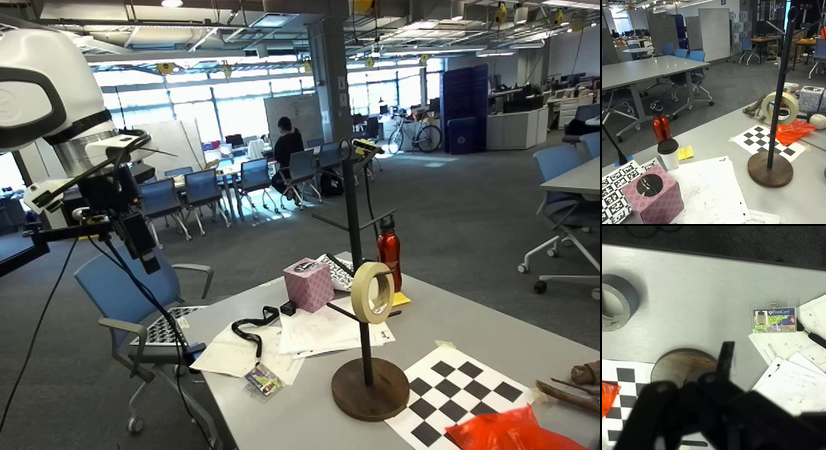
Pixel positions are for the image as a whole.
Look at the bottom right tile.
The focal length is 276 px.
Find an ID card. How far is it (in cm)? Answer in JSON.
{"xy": [776, 320], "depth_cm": 57.7}
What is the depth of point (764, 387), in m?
0.661
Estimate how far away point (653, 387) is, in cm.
10.6
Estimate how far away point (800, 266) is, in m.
0.548
